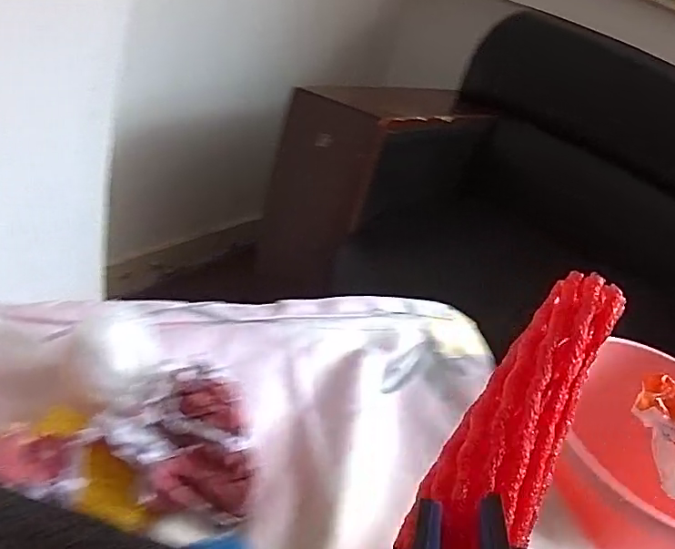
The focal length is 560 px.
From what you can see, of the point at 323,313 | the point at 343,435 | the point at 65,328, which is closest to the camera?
the point at 343,435

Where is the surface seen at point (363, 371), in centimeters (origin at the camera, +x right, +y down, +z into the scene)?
(1.7, 6.4, 36.5)

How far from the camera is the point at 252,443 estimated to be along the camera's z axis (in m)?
0.302

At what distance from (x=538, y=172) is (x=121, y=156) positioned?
86.1cm

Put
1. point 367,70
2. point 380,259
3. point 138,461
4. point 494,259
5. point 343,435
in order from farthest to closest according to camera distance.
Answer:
point 367,70, point 494,259, point 380,259, point 343,435, point 138,461

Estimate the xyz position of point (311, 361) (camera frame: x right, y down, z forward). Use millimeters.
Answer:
(-17, 56, 365)

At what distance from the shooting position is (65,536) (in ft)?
0.499

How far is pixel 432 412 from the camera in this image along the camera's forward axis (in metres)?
0.350

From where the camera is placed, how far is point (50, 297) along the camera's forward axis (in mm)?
805

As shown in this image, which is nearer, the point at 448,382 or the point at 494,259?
the point at 448,382

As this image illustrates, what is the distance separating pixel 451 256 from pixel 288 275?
0.279 m

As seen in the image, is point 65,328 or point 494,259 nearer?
point 65,328

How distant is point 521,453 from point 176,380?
19.4cm

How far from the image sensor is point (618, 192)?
1045 mm

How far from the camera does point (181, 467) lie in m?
0.250

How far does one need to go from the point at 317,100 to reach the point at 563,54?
640 millimetres

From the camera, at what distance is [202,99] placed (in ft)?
3.867

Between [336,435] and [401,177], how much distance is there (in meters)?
0.677

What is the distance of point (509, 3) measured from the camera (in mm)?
1336

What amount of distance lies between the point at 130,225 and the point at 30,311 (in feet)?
2.943

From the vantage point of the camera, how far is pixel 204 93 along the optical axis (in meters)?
1.170

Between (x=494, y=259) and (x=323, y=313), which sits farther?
(x=494, y=259)

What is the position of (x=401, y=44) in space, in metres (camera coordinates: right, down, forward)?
(0.159, -0.692, 1.574)
